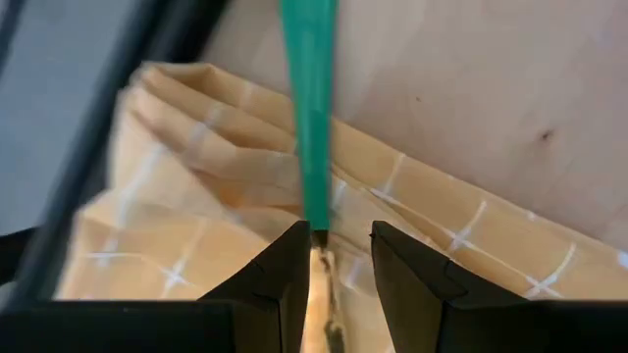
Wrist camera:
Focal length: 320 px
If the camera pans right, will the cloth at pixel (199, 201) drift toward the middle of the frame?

No.

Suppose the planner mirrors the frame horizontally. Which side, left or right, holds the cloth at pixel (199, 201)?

Right.

